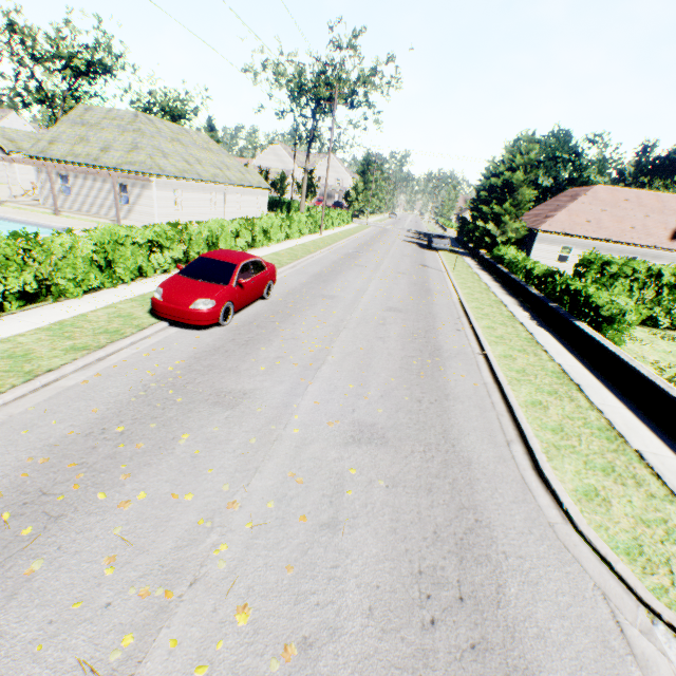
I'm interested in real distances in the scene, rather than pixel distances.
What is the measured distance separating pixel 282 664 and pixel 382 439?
11.3 ft

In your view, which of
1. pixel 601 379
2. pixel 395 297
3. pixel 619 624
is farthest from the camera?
pixel 395 297

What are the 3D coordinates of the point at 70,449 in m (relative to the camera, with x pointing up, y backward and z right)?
(-1.60, -4.85, -3.84)

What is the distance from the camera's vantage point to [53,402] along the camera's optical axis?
225 inches

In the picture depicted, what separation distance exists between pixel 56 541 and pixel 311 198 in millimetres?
55786

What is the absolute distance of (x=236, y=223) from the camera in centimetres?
1836

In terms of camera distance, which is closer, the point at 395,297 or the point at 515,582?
the point at 515,582

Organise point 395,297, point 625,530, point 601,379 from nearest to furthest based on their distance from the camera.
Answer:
point 625,530
point 601,379
point 395,297

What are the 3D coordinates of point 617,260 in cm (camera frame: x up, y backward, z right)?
(344, -1499, 1239)

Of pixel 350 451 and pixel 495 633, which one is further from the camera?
pixel 350 451

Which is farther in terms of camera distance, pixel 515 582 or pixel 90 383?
pixel 90 383

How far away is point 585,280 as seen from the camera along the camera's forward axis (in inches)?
619

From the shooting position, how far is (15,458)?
4.58 m

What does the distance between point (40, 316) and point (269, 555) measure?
860cm

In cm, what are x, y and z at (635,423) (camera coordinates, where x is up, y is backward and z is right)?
(-189, -752, 662)

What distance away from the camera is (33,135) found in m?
40.0

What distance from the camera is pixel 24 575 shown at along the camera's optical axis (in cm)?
334

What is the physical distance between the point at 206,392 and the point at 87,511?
278cm

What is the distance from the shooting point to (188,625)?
10.3ft

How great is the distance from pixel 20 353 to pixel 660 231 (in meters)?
40.2

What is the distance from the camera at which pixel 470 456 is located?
5.88m

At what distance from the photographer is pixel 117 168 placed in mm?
23922

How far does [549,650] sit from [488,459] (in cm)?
277
